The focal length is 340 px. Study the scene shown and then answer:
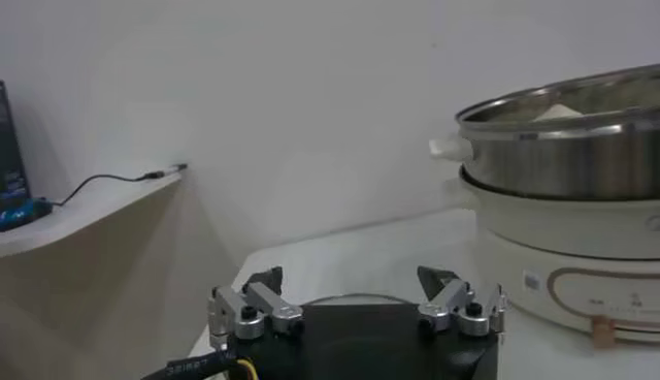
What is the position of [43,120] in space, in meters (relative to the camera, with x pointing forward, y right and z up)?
(0.704, -0.604, 0.149)

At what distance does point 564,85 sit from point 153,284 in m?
0.903

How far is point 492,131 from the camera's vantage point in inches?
12.95

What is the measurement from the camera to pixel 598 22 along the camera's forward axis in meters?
0.607

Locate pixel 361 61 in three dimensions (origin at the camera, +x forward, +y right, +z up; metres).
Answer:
(0.647, 0.057, 0.248)

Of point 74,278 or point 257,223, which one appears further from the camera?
point 74,278

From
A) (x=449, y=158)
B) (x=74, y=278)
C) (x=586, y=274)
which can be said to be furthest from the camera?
(x=74, y=278)

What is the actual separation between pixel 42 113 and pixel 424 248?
81.4cm

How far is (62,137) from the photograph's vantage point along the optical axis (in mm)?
713

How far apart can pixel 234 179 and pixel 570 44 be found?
70.1cm

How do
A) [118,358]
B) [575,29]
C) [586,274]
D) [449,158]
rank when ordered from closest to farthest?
[586,274] → [449,158] → [575,29] → [118,358]

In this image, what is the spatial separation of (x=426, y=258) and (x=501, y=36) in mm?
433

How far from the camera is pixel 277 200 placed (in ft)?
2.396

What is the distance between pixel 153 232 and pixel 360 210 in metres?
0.471

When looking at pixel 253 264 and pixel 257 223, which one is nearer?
pixel 253 264

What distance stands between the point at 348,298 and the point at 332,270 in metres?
0.097

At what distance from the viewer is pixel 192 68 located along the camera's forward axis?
26.15 inches

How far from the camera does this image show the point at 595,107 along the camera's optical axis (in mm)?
468

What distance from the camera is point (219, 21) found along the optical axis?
25.15 inches

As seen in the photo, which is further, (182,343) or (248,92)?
(182,343)

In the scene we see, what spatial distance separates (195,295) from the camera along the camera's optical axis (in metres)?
0.808

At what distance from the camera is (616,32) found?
61.0 cm

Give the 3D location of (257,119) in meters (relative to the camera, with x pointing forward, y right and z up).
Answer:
(0.685, -0.151, 0.145)
